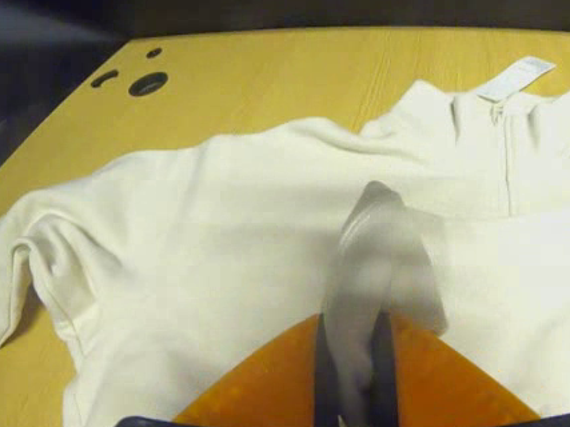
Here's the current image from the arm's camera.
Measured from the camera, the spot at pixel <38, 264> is 27 cm away.
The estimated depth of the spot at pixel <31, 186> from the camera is 43 cm.
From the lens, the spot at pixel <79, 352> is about 26 cm away.
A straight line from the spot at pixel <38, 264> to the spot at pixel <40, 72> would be 49 cm long.
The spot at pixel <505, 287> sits 22 cm from the camera.
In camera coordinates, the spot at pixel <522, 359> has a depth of 19 cm.
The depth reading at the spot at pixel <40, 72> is 59 cm.
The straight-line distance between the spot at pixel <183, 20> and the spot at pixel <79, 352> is 47 cm.
